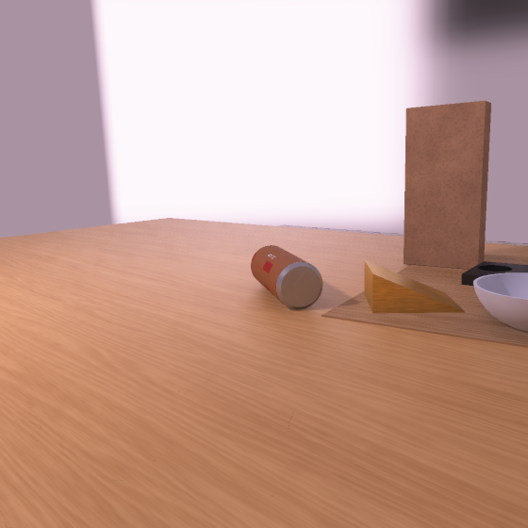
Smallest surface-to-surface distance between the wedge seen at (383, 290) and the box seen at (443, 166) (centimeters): 14
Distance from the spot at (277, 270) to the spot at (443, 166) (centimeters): 32
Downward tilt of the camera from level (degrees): 11
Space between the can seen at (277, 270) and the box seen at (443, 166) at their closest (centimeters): 20
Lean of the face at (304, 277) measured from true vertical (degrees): 0
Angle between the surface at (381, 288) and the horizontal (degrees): 90
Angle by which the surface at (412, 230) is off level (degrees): 90
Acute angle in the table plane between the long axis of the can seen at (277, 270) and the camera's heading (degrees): 14
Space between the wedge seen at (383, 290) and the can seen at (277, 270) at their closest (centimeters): 5
